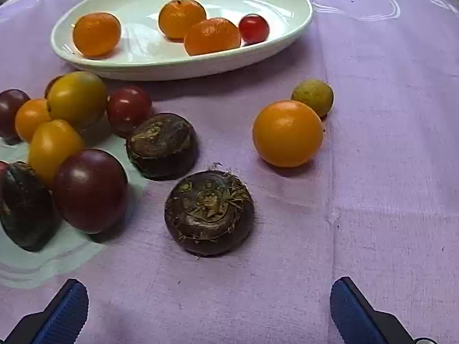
Which direction of camera yaw, left or right, would bring the yellow fruit seen at column 78, row 97 closer to the middle of the image?
A. left B. right
A. left
Suppose the orange fruit seen at column 286, row 132 gets carried past the small red tomato seen at column 129, row 104 to its far side. Would it go left or right across the image?
A. left B. right
A. left
If a tape measure were stretched from the small red tomato seen at column 129, row 104 to the orange fruit seen at column 286, row 132, which way would it unroll in the image, right or left?
A. left B. right
B. right
